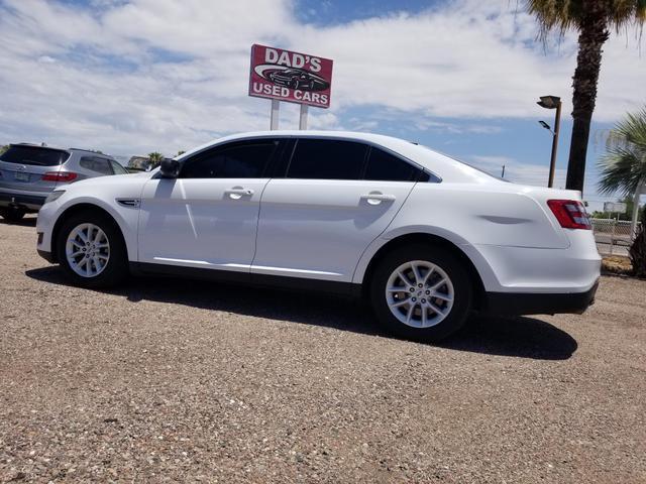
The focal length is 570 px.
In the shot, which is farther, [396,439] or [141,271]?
[141,271]

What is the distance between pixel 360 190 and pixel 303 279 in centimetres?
89

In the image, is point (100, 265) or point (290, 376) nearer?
point (290, 376)

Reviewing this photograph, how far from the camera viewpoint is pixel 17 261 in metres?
6.58

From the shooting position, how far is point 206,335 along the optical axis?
4.18 meters

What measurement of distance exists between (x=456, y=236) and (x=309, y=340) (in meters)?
1.37

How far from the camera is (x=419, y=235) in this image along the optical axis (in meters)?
4.47

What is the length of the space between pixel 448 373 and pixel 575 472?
48.4 inches

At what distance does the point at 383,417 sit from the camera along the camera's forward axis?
2.96 metres

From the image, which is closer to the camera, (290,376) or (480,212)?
(290,376)

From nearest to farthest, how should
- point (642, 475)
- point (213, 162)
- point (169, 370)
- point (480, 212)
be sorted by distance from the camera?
1. point (642, 475)
2. point (169, 370)
3. point (480, 212)
4. point (213, 162)

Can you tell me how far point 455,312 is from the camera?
14.1ft

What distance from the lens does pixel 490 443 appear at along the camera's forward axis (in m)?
2.77

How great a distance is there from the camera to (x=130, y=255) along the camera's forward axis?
5.38m

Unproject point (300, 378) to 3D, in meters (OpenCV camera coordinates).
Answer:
(-0.14, 0.83, 3.43)

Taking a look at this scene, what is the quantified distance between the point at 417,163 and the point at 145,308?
2.62m

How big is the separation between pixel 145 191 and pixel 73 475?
354 centimetres

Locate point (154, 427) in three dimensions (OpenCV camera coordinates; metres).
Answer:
(-0.79, 0.88, 2.67)

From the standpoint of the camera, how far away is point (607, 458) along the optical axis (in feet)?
8.89

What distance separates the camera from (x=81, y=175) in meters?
11.1

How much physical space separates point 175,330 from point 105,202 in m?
1.88

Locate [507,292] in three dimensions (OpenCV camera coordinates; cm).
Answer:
(137, 38, 422)

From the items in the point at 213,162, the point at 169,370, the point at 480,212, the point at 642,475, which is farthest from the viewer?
the point at 213,162
